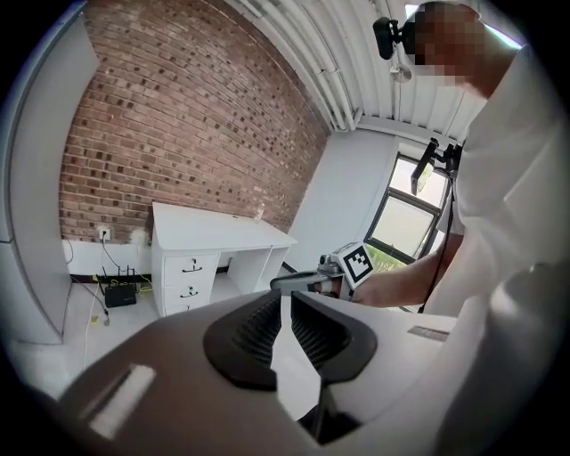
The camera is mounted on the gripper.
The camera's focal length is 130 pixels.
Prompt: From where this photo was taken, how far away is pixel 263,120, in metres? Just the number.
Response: 1.15

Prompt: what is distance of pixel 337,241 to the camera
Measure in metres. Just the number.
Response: 2.01

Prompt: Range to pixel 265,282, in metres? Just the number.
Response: 1.53

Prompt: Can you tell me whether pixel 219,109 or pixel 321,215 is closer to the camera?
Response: pixel 219,109

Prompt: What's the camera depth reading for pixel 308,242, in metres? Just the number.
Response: 2.26

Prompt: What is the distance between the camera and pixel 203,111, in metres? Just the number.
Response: 0.75

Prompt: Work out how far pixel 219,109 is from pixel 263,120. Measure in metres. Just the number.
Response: 0.47

